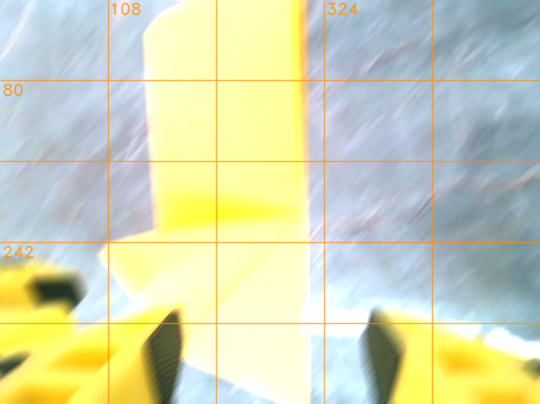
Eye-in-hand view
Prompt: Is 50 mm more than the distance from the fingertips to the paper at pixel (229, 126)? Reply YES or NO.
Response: NO

